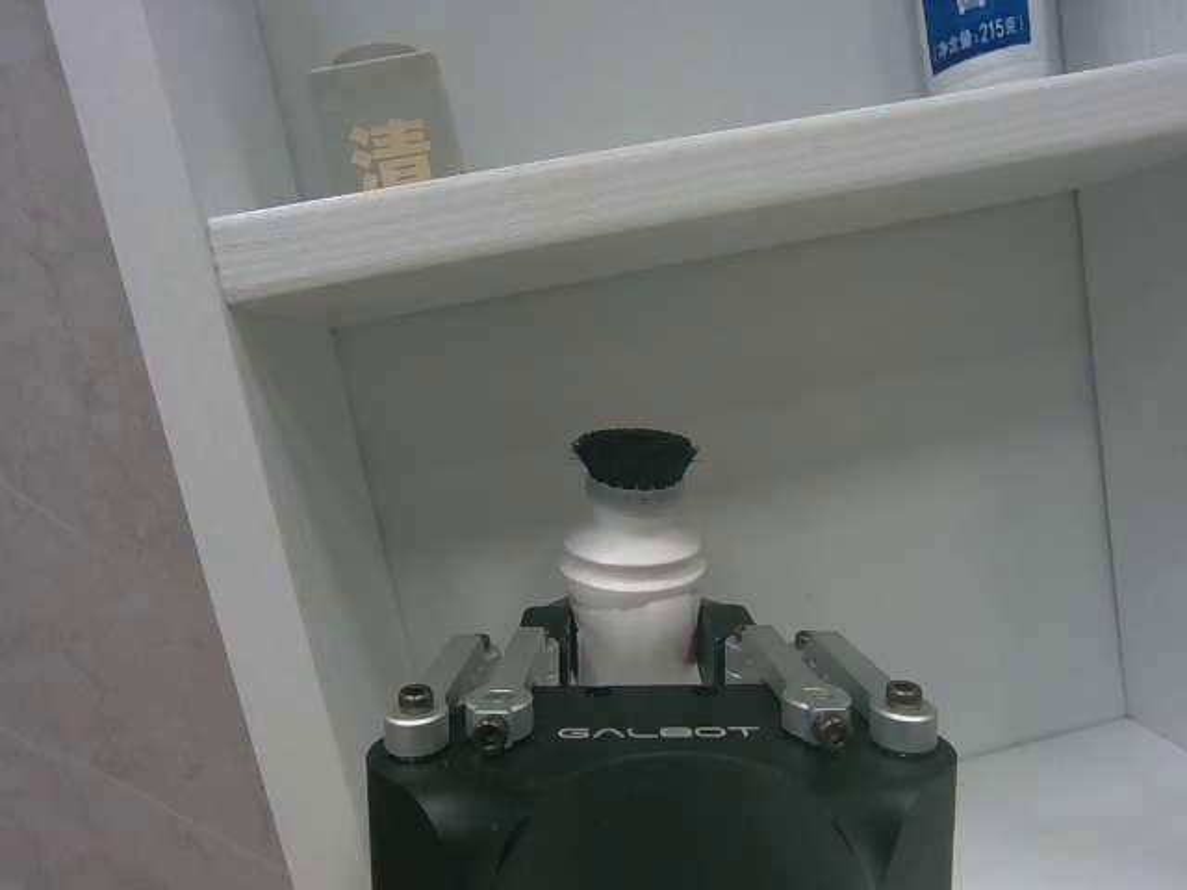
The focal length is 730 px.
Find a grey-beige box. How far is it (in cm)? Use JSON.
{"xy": [384, 115], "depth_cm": 17.9}
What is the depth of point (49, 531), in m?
0.235
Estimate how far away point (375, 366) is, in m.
0.230
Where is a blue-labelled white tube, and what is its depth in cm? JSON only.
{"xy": [987, 41], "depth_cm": 21.9}
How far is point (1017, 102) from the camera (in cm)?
16.0
